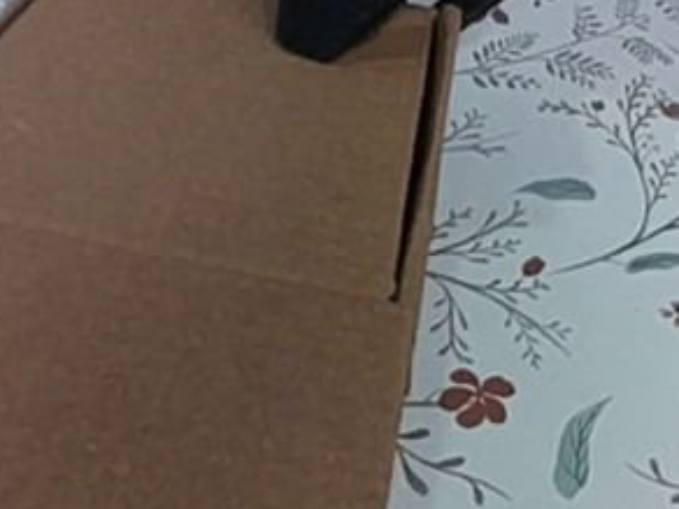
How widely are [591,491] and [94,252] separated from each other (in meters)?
0.126

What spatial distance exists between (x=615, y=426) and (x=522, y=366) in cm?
2.9

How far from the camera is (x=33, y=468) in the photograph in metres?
0.095

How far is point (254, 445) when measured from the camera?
0.102 meters

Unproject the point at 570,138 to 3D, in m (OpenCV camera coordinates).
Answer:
(0.078, -0.040, 0.260)

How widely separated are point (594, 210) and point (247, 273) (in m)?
0.148

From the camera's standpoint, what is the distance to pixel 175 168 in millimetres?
144

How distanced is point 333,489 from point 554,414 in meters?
0.107

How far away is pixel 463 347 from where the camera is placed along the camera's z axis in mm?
202

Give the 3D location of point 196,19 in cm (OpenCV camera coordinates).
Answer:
(-3.5, -5.5, 18.2)

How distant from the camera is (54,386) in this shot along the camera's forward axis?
105 millimetres

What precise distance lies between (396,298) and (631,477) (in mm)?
93

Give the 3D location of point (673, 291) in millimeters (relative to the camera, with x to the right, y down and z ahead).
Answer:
(98, 11, 219)

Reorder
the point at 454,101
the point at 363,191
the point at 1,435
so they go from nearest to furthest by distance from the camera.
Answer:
the point at 1,435 → the point at 363,191 → the point at 454,101

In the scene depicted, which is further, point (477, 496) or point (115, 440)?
point (477, 496)

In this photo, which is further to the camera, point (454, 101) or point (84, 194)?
point (454, 101)

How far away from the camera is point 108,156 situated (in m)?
0.145

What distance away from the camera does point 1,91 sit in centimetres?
15.6

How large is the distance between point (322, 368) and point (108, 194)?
0.054 metres

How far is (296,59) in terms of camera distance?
0.574ft

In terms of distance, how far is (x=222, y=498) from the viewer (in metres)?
0.095

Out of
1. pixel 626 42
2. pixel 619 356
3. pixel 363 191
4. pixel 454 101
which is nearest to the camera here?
pixel 363 191

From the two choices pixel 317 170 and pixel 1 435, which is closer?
pixel 1 435
